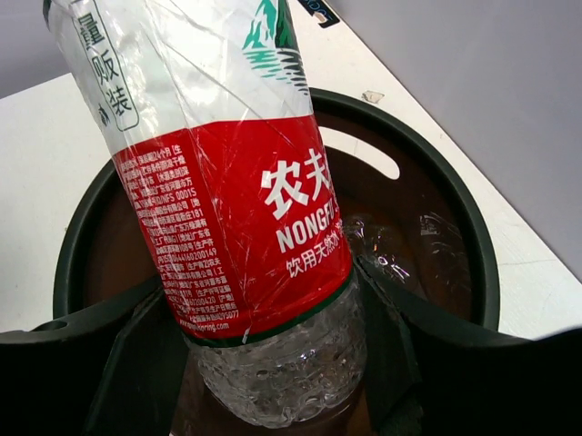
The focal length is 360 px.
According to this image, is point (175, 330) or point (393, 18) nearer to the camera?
point (175, 330)

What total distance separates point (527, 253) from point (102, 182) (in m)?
0.44

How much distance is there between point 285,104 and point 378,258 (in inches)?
5.77

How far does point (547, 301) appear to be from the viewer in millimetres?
391

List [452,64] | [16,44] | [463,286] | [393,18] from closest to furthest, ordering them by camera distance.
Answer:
[463,286] → [452,64] → [393,18] → [16,44]

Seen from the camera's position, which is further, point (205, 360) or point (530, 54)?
point (530, 54)

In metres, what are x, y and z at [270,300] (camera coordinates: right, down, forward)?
(-0.005, 0.019, 0.091)

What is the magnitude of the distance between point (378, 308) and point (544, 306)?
389 millimetres

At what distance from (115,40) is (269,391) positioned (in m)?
0.10

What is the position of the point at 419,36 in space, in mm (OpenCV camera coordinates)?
(162, -236, 445)

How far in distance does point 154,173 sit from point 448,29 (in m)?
0.44

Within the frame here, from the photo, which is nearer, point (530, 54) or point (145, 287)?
point (145, 287)

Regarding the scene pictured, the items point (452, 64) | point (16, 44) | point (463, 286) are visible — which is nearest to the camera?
point (463, 286)

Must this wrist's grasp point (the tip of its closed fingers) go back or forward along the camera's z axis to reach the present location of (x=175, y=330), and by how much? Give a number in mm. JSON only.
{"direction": "back", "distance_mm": 36}

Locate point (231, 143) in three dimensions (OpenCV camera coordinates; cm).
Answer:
(-1.4, -1.8, 8.1)

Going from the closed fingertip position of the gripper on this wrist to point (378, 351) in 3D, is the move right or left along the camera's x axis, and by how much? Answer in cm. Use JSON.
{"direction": "right", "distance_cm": 3.1}

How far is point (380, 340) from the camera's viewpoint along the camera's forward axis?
99 millimetres

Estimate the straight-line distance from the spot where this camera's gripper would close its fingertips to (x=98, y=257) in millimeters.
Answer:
91

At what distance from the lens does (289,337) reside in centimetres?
9.5

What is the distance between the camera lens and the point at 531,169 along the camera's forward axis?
15.36 inches

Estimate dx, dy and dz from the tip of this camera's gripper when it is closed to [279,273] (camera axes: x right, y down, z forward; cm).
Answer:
(0.3, -0.4, -5.9)

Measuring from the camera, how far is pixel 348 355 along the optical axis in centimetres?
10.9

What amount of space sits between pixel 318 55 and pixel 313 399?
0.53 meters

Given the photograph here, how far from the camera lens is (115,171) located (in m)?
0.18

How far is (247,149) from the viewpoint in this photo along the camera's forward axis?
0.08 m

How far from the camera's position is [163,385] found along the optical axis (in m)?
0.10

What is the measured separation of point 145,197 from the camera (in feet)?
0.28
